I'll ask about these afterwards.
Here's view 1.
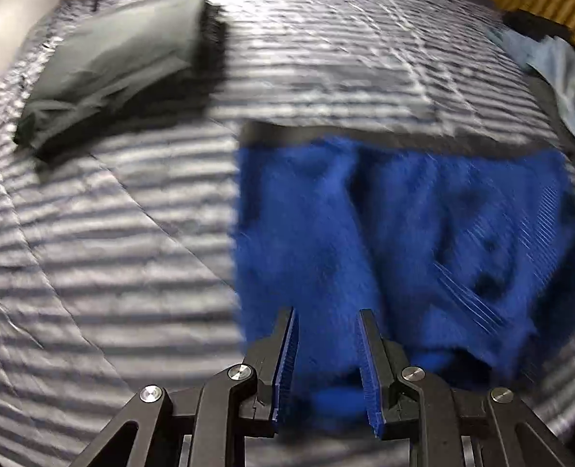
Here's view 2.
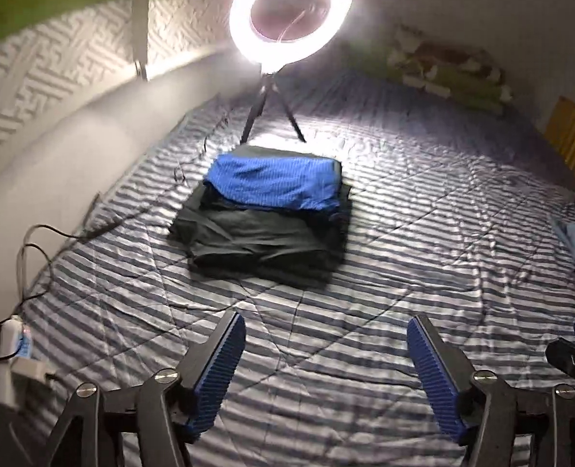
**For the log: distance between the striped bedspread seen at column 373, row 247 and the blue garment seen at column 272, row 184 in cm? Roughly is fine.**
roughly 19 centimetres

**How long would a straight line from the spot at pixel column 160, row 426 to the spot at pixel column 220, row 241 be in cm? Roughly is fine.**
roughly 37 centimetres

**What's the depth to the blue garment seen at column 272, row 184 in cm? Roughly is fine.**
roughly 46 centimetres

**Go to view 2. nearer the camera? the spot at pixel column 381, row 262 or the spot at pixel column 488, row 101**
the spot at pixel column 381, row 262

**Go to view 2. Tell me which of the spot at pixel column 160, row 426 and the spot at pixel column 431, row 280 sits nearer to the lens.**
the spot at pixel column 160, row 426

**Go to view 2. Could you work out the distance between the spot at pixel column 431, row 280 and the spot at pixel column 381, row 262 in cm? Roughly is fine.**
roughly 8 centimetres

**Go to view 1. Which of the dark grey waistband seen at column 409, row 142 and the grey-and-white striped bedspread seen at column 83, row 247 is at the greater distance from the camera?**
the dark grey waistband

